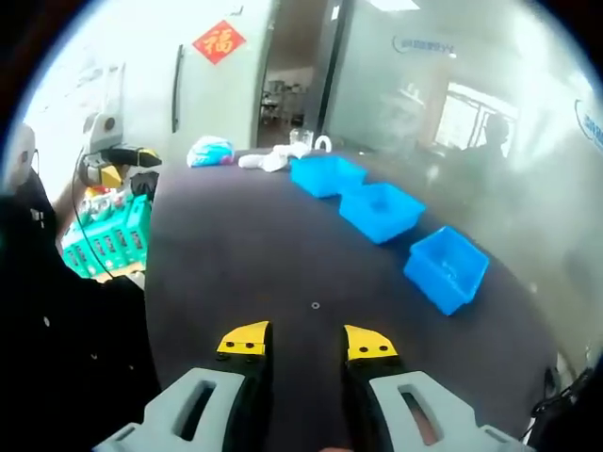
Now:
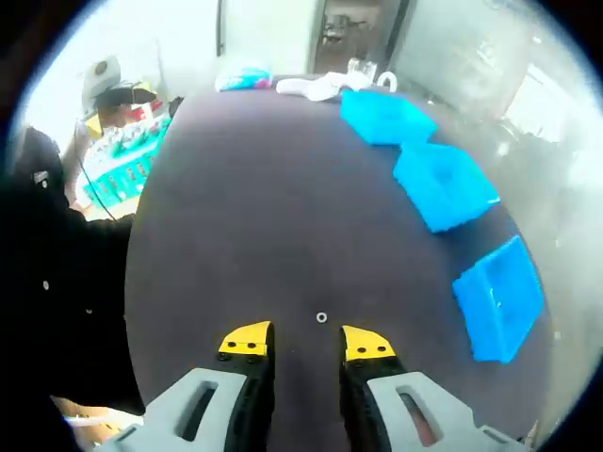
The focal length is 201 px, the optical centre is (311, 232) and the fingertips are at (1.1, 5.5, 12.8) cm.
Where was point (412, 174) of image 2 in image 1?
[353, 209]
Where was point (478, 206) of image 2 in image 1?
[407, 217]
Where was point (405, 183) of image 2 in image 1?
[349, 217]
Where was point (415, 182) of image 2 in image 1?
[357, 214]
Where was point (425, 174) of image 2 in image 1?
[363, 207]
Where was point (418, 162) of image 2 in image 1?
[356, 200]
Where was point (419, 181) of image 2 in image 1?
[359, 212]
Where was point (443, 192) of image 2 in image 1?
[379, 215]
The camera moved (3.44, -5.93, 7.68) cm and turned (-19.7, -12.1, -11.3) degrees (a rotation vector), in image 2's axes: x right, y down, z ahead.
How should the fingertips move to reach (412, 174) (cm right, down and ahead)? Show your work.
Match in image 1: (353, 209)
Lens distortion: too large to triangulate
Depth ≈ 22.7 cm
Right of the camera ≈ 13.0 cm
Down from the camera ≈ -7.5 cm
Offset = (right, down, depth) - fingertips = (13.0, -7.5, 22.7) - (1.1, 5.5, 12.8) = (11.9, -13.0, 9.9) cm
Between the fingers? no
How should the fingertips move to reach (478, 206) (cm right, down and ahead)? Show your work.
Match in image 1: (407, 217)
Lens distortion: too large to triangulate
Depth ≈ 19.6 cm
Right of the camera ≈ 22.2 cm
Down from the camera ≈ -3.5 cm
Offset = (right, down, depth) - fingertips = (22.2, -3.5, 19.6) - (1.1, 5.5, 12.8) = (21.1, -9.0, 6.8) cm
Between the fingers? no
